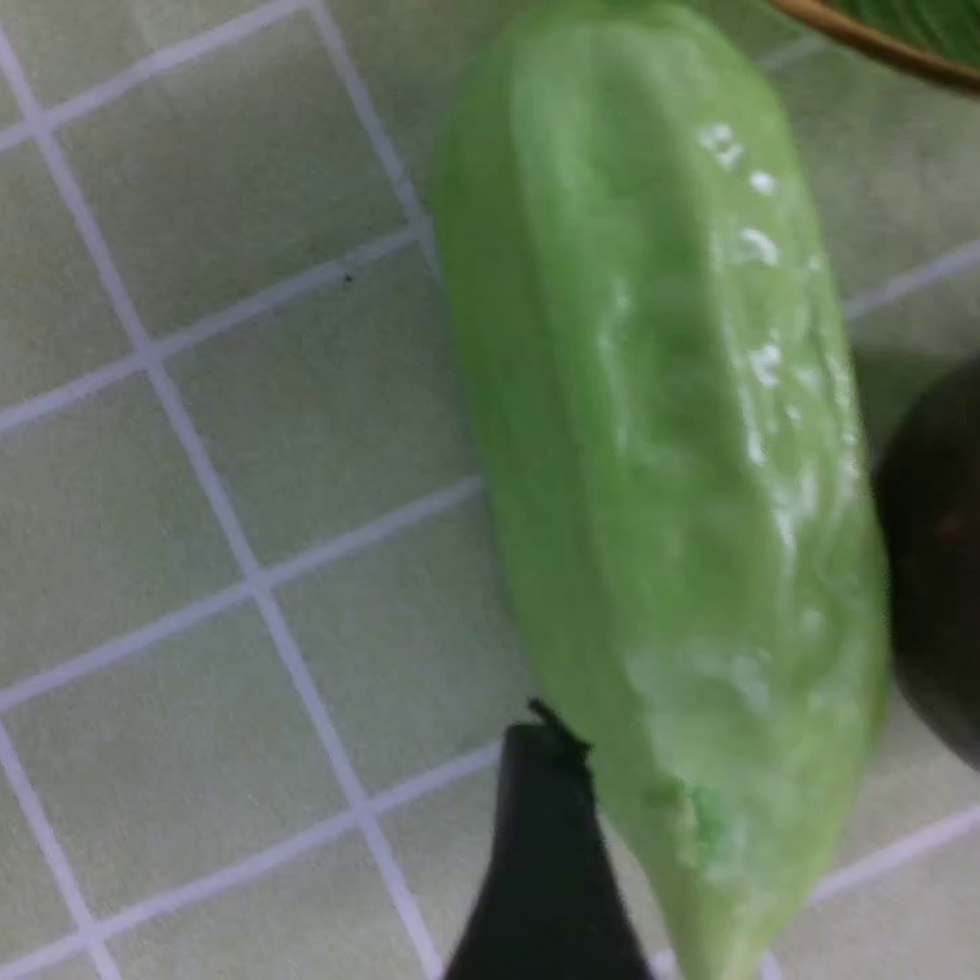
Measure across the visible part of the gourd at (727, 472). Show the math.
Actual size ≈ 4.6 cm
Edge pixels: (493, 522), (866, 444)
Size in pixels = √((866 - 493)² + (522 - 444)²) = 381 px
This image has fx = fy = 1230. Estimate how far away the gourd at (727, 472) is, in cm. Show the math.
Distance = focal length · actual size / size in pixels = 1230 · 4.6 / 381 = 14.9 cm
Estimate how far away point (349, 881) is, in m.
0.19
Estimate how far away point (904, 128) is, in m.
0.19
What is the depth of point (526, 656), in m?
0.19
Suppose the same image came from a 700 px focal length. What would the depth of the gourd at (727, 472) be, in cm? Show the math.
Distance = focal length · actual size / size in pixels = 700 · 4.6 / 381 = 8.5 cm
